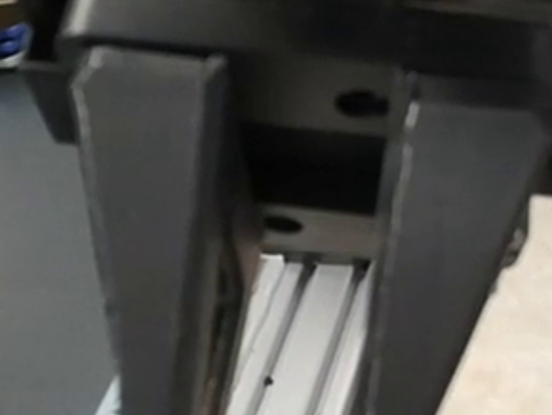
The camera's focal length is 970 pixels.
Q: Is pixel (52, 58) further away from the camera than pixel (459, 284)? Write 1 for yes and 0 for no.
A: 1
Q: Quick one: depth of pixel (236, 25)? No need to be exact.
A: The camera sees pixel (236, 25) at a depth of 13 centimeters.
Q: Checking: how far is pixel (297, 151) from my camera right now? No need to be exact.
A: The z-distance from the camera to pixel (297, 151) is 16 centimeters.
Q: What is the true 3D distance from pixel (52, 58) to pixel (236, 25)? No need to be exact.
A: Between pixel (52, 58) and pixel (236, 25), the distance is 4 centimeters.
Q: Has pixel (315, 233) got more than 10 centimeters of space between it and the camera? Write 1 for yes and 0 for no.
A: 1
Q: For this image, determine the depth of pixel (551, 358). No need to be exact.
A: The distance from the camera to pixel (551, 358) is 45 centimeters.
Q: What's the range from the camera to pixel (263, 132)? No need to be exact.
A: Looking through the camera, pixel (263, 132) is about 15 centimeters away.
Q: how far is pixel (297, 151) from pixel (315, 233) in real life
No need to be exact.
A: Between pixel (315, 233) and pixel (297, 151), the distance is 2 centimeters.
